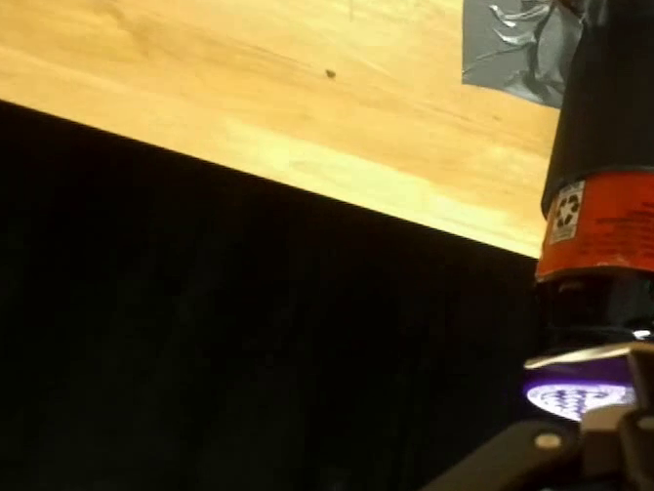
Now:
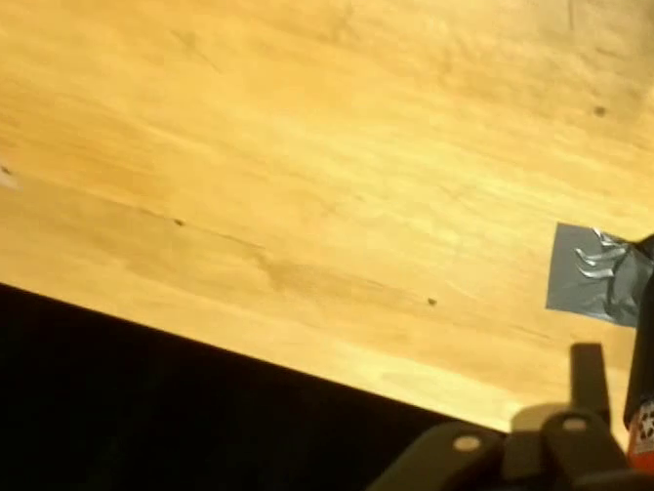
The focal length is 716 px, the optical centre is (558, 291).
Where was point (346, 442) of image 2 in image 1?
[272, 240]
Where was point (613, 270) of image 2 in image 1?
[536, 35]
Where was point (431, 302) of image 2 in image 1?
[330, 74]
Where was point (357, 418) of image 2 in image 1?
[284, 215]
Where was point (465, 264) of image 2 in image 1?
[362, 24]
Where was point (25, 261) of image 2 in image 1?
out of view
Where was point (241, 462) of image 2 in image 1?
[159, 259]
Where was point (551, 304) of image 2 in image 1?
[468, 78]
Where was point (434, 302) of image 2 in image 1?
[334, 74]
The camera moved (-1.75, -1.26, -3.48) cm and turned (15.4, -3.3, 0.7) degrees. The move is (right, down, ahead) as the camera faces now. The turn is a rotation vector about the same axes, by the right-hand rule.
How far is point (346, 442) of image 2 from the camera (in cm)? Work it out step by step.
Same point in image 1: (272, 240)
Lens distortion: small
Without the rotation = (272, 240) rotated by (-15.4, 3.3, -0.7) degrees = (315, 437)
Shift in x = 315 − 346 = -31 px
Pixels from centre = 315 − 558 = -243 px
Depth = (focal length × move right − pixels from centre × move ahead) ÷ shift = (716 × (-1.75) − (-243) × (-3.48)) ÷ (-31) = (-1253 − 845.64) ÷ (-31) = -2098.64 ÷ (-31) = 67.7 cm
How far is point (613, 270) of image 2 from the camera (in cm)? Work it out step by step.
Same point in image 1: (536, 35)
Lens distortion: small
Without the rotation = (536, 35) rotated by (-15.4, 3.3, -0.7) degrees = (576, 238)
Shift in x = 576 − 613 = -37 px
Pixels from centre = 576 − 558 = 18 px
Depth = (focal length × move right − pixels from centre × move ahead) ÷ shift = (716 × (-1.75) − 18 × (-3.48)) ÷ (-37) = (-1253 − (-62.64)) ÷ (-37) = -1190.36 ÷ (-37) = 32.2 cm
